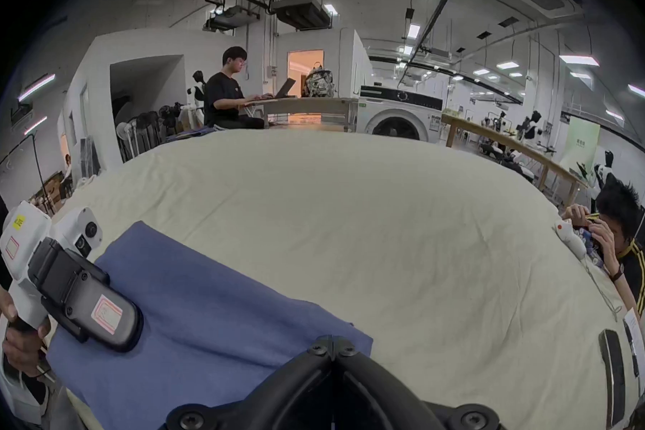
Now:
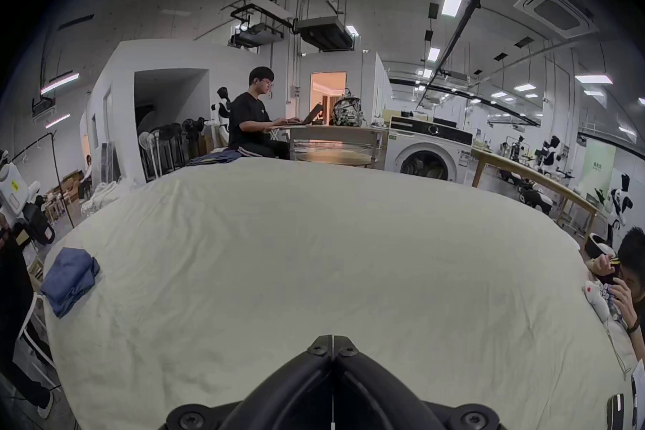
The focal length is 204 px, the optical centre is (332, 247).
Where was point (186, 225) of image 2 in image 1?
[159, 180]
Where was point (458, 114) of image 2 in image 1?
[440, 91]
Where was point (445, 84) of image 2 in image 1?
[427, 61]
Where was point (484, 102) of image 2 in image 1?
[466, 79]
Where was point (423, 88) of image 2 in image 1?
[404, 65]
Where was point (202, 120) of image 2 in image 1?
[178, 105]
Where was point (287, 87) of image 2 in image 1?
[263, 67]
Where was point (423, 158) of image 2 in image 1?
[397, 126]
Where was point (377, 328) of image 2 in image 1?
[306, 224]
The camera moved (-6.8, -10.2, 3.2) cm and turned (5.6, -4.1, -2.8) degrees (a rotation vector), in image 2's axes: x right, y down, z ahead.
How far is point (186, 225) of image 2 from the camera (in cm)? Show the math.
Same point in image 1: (159, 180)
Lens distortion: too large to triangulate
Depth ≈ 39.9 cm
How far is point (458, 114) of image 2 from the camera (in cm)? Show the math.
Same point in image 1: (440, 91)
Lens distortion: too large to triangulate
Depth ≈ 550.2 cm
